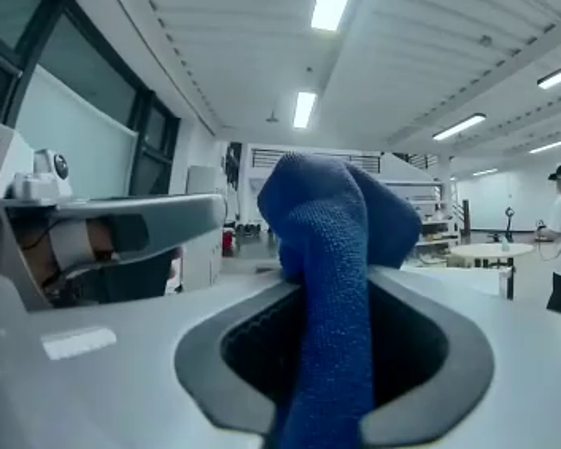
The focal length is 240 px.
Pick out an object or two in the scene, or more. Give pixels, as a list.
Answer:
- cloth (324, 306)

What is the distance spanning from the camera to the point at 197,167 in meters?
3.524

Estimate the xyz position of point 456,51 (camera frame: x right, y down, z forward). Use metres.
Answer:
(1.713, -1.643, 1.496)

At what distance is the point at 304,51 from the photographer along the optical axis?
1963mm

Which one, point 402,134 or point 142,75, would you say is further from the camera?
point 402,134

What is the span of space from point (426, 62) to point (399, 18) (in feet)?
2.655

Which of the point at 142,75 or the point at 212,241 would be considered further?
the point at 212,241

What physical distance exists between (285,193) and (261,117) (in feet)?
13.773

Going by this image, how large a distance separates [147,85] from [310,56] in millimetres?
2001

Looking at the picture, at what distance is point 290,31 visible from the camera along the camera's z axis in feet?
5.518

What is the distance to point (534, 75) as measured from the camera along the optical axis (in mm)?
1415

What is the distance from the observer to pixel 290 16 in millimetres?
1494

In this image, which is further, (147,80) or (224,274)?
(224,274)

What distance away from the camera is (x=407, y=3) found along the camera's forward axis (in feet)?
3.625

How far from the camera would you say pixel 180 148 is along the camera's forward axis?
3510mm

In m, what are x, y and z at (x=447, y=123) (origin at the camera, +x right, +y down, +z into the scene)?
(2.672, -1.518, 2.965)

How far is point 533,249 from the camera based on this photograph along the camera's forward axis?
1751 millimetres

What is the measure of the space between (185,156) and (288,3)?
268.3 cm
